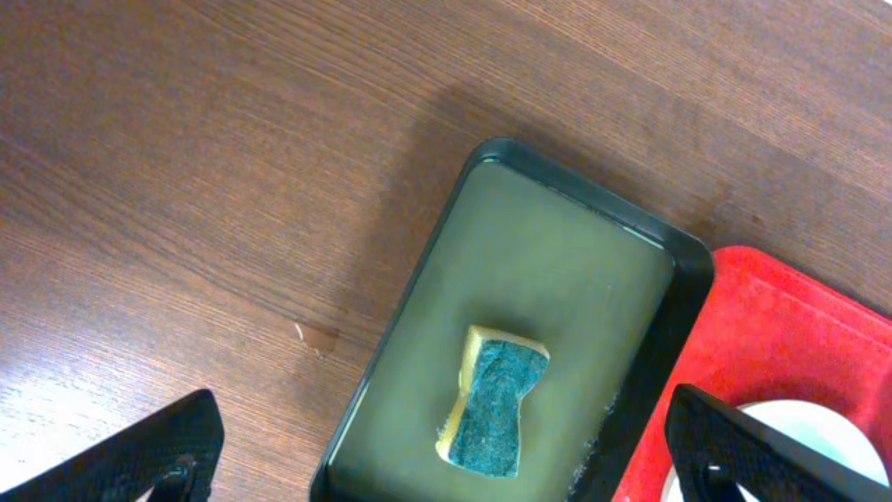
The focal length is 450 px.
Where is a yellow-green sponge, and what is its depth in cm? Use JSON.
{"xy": [503, 360], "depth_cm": 30.1}
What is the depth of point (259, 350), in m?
0.310
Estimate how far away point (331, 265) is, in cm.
31.5
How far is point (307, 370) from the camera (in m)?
0.314
